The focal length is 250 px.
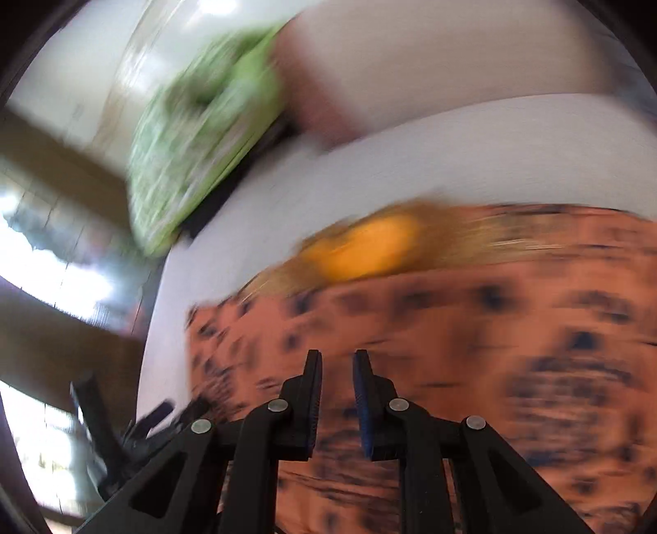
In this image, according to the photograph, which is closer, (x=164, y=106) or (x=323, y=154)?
(x=164, y=106)

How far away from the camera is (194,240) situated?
47.8cm

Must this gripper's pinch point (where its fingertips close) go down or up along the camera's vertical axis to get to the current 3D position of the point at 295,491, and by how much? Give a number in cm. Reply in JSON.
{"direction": "down", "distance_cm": 11.1}

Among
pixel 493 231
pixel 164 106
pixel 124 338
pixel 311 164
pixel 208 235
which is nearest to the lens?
pixel 493 231

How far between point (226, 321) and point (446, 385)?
212mm

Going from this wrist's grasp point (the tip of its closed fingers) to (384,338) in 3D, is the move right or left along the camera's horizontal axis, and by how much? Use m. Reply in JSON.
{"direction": "right", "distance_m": 0.031}

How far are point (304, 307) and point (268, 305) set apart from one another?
0.04 metres

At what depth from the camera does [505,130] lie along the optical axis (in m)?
0.17

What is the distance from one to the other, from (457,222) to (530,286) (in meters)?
0.07

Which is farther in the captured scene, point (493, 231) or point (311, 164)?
point (311, 164)

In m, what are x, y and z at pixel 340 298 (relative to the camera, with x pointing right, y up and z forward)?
(0.006, -0.008, 0.177)

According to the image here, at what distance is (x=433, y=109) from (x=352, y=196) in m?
0.17

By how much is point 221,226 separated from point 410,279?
0.37 meters

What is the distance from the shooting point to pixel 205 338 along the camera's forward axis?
254 mm

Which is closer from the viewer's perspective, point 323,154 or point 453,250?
point 453,250

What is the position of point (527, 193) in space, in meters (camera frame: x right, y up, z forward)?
(0.153, 0.073, 0.142)

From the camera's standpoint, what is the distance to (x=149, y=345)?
1.618ft

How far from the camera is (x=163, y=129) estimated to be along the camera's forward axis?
0.21 metres

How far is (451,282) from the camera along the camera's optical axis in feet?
0.44

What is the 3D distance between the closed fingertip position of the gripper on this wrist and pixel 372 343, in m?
0.03

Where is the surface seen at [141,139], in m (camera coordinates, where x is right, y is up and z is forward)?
(-0.277, 0.214, 0.238)

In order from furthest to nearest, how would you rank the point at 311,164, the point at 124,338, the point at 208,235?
the point at 124,338, the point at 208,235, the point at 311,164

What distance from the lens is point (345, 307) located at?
172 millimetres

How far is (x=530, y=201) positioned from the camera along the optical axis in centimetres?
13.9

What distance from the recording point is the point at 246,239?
343 millimetres

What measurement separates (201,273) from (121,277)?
0.68 metres

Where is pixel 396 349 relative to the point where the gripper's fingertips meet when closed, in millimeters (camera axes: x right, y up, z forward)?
(37, -1, 13)
